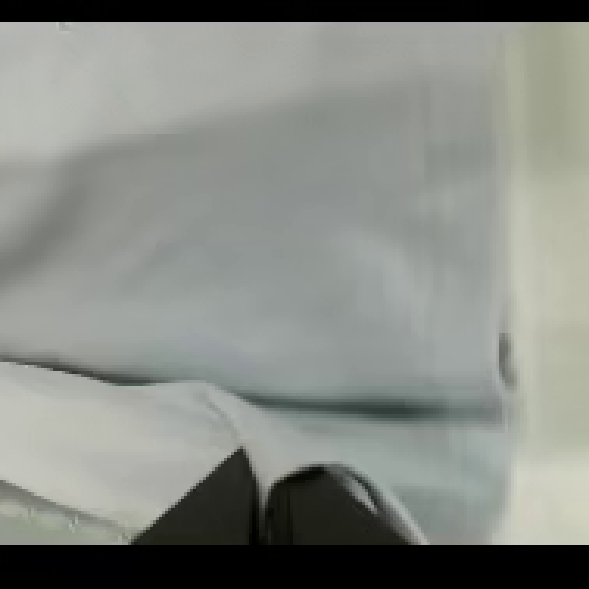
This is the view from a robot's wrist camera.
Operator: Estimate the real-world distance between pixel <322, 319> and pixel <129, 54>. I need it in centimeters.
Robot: Around 12.8 cm
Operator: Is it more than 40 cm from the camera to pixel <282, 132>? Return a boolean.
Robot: False
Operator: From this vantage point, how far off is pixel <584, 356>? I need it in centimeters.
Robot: Around 21.7 cm
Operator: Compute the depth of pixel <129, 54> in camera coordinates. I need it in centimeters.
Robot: Around 27.8 cm
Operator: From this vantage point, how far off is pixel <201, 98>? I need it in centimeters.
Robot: Around 26.6 cm
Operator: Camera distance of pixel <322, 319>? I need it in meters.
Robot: Around 0.260 m
